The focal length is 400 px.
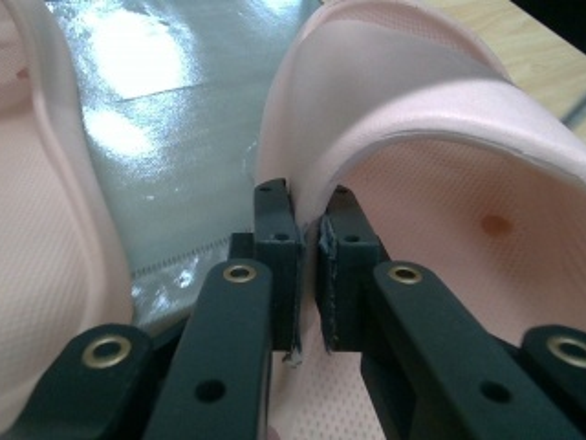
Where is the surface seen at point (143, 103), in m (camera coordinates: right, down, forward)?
(-0.088, -0.068, 0.229)

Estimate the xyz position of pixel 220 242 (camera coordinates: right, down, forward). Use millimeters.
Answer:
(-34, 11, 187)

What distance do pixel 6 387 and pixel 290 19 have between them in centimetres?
30.4

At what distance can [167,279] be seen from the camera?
0.171 metres

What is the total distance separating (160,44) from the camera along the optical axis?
0.263m

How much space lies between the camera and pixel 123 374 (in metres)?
0.054

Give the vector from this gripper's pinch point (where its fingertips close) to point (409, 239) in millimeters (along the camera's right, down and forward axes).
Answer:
(43, 6, 55)

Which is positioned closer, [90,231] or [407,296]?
[407,296]

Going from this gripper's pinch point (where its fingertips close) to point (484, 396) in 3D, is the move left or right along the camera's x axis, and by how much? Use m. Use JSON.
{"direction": "right", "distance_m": 0.019}

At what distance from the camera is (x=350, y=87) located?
0.350ft

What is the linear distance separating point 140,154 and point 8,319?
0.366ft

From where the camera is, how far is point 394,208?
6.81 inches

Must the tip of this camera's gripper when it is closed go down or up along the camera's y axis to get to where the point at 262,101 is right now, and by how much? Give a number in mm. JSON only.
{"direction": "up", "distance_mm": 77}

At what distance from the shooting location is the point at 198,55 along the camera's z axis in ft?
0.870

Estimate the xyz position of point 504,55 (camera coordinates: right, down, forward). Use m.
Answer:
(0.186, -0.145, 0.358)

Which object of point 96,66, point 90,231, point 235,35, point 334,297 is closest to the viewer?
point 334,297

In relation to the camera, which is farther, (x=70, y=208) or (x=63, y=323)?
(x=70, y=208)

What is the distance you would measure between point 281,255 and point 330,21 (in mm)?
121

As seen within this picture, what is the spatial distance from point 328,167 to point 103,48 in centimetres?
22.2

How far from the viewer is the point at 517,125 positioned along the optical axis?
0.089m

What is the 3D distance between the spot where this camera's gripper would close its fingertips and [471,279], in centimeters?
7.8

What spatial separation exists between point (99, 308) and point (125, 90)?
15.5 cm

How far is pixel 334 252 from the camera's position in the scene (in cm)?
8.3

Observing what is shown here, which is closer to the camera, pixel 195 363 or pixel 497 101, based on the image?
pixel 195 363

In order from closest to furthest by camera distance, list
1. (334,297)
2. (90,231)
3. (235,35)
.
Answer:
(334,297), (90,231), (235,35)

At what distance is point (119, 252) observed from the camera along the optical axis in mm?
144
